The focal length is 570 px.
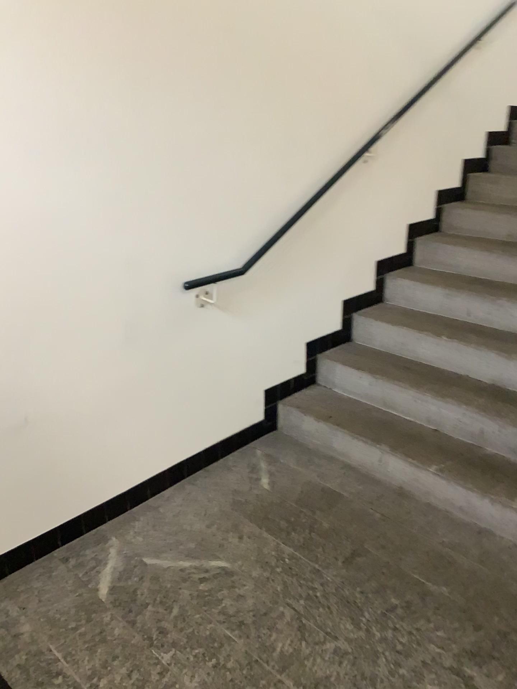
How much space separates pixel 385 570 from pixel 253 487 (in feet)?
2.21

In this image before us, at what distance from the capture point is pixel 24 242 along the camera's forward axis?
1.75m

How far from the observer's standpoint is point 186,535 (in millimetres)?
2162

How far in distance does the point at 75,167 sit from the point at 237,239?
30.9 inches

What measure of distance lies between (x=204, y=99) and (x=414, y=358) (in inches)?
63.0

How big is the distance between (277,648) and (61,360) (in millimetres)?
1135

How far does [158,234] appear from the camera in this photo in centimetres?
211

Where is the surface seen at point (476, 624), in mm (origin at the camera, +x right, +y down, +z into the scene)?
(676, 887, 1773)

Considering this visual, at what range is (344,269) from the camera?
3041mm

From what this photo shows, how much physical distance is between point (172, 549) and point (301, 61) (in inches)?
79.5

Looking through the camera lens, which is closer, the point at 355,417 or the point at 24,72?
the point at 24,72

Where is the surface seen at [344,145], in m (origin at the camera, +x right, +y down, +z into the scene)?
(0.42, -0.93, 2.78)

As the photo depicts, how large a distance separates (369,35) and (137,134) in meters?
1.40

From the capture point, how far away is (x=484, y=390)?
2.59 meters

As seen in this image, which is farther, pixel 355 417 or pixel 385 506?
pixel 355 417

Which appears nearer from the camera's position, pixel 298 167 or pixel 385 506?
pixel 385 506

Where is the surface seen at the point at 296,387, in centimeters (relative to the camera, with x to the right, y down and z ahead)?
(20, 26, 293)

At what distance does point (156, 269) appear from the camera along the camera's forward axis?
7.04 ft

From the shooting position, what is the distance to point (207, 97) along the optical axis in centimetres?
211

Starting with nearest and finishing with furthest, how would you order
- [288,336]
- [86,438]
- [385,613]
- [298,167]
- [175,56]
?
[385,613] → [175,56] → [86,438] → [298,167] → [288,336]

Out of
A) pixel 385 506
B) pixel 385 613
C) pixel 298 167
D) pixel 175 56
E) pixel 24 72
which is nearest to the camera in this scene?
pixel 24 72

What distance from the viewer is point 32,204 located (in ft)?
5.71

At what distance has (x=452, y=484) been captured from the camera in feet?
7.42
